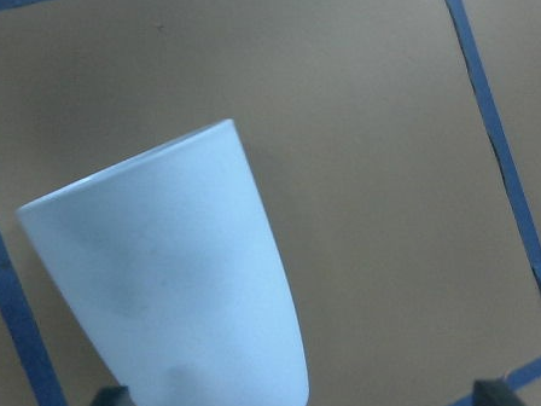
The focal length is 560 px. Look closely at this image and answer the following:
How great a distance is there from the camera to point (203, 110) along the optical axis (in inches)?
9.34

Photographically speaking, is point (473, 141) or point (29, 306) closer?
point (29, 306)

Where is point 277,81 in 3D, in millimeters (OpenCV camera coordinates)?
(3, -54, 246)

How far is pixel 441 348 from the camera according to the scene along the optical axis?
10.59 inches

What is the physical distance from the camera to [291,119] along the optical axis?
0.25 metres

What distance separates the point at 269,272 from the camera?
21.4cm

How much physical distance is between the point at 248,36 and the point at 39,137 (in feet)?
0.32

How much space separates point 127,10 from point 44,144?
6.5 centimetres

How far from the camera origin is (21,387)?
0.711 feet

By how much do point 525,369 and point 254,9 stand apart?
0.22 m

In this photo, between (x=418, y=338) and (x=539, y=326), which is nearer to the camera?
(x=418, y=338)

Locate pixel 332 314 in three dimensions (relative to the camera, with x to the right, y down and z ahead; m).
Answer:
(0.028, 0.050, 0.253)

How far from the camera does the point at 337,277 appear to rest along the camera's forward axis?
25.4 cm

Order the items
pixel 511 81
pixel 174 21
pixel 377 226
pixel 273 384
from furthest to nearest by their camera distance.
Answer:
pixel 511 81 > pixel 377 226 > pixel 174 21 > pixel 273 384

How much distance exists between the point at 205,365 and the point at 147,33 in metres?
0.14

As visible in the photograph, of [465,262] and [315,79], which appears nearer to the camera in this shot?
[315,79]

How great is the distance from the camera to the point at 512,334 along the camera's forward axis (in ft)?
0.92

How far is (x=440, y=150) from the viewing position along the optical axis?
0.886 ft

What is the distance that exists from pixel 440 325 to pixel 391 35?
5.49 inches

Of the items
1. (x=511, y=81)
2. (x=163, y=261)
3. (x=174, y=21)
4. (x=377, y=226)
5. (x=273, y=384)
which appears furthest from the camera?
(x=511, y=81)

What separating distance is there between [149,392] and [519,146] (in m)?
0.21

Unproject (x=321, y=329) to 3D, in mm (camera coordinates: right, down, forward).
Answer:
(23, 56, 252)

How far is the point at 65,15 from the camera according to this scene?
0.725 ft
